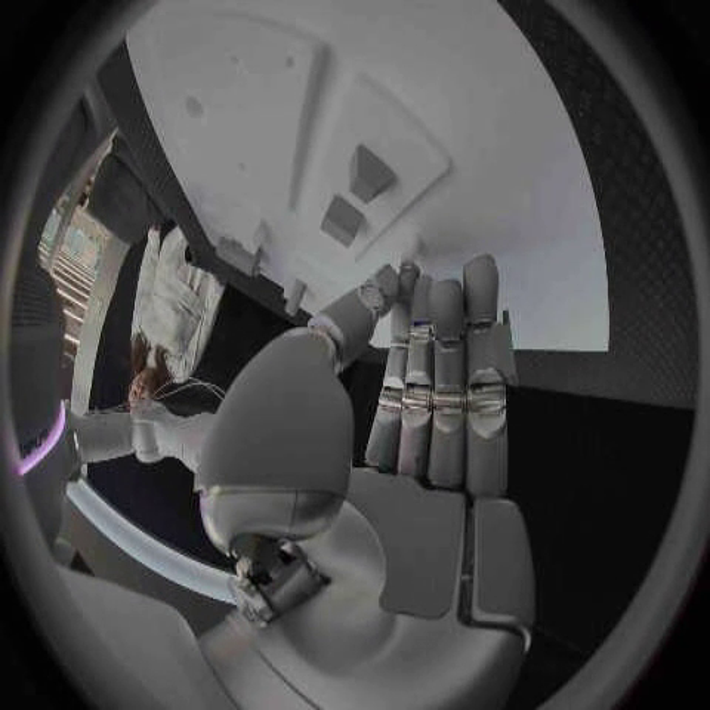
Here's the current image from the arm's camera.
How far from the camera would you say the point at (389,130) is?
~6.4 centimeters

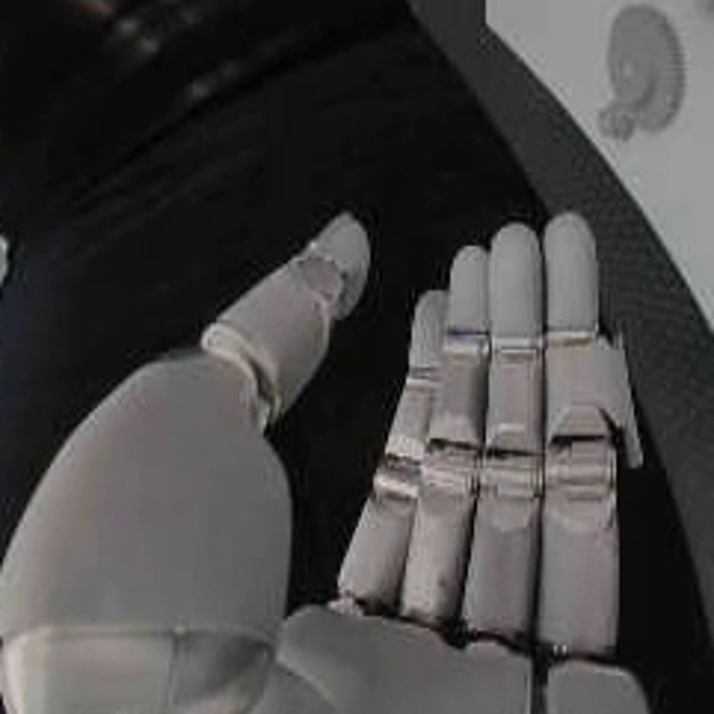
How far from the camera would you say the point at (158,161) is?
~135.1 centimeters

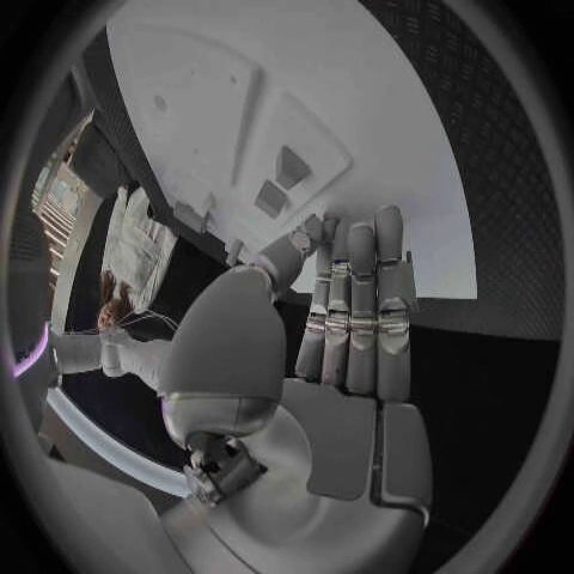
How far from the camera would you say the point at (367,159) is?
~8.0 centimeters

